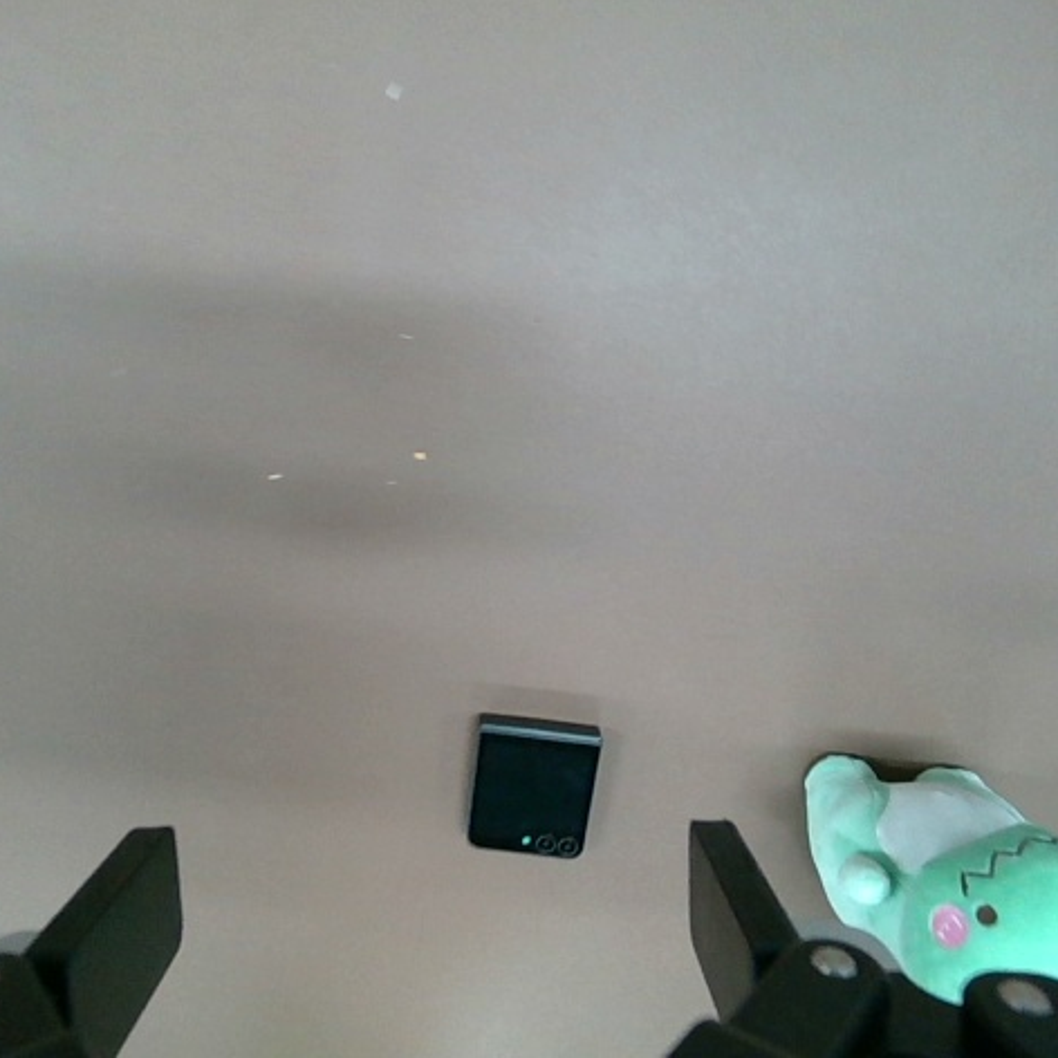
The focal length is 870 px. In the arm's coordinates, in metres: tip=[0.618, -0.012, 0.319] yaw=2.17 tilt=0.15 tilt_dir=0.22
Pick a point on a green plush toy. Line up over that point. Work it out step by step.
Green plush toy: at (926, 861)
Where the gripper would land: (497, 487)
Offset right in the picture ~ 0.203 m
Offset up in the picture ~ -0.155 m
Picture right, in the arm's axes = (cos(yaw), sin(yaw)) = (cos(2.17), sin(2.17)) = (-0.564, 0.826)
Picture up, in the arm's axes = (-sin(yaw), cos(yaw)) = (-0.826, -0.564)
Move = offset right * picture right + offset up * picture up = 0.203 * (-0.564, 0.826) + (-0.155) * (-0.826, -0.564) = (0.014, 0.255) m
Goal = tip + move = (0.618, -0.012) + (0.014, 0.255) = (0.632, 0.243) m
Distance to move = sqrt(0.014**2 + 0.255**2) = 0.255 m
Lined up before moving (within 0.02 m)? 0.255 >= 0.02, so no
